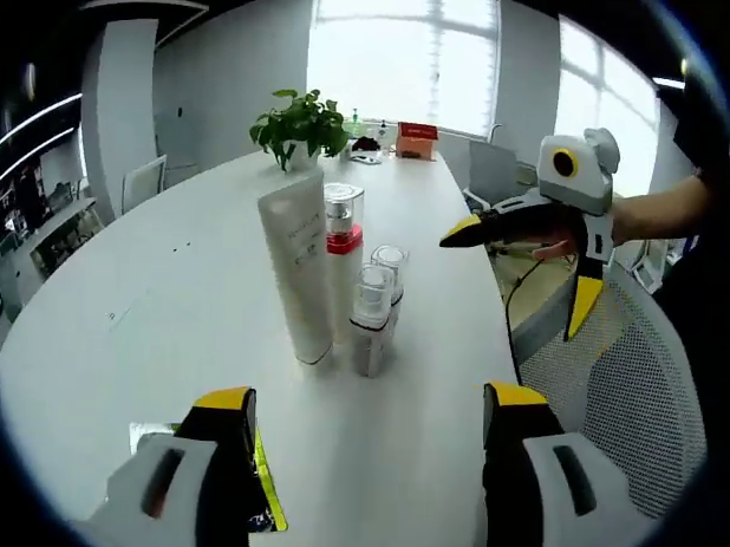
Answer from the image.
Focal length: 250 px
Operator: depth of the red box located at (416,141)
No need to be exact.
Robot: ~121 centimetres
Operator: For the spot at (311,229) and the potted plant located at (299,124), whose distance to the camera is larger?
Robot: The potted plant located at (299,124)
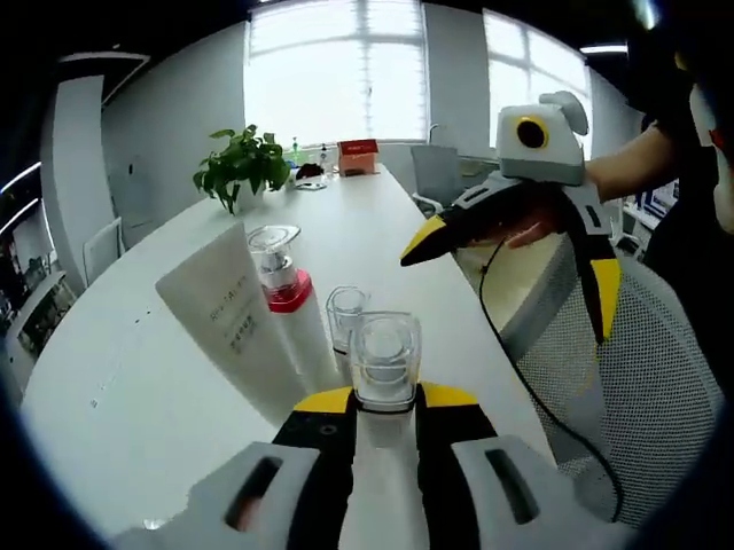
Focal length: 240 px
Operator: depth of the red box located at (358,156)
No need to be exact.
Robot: ~123 centimetres
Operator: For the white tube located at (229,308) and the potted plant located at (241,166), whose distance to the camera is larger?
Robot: The potted plant
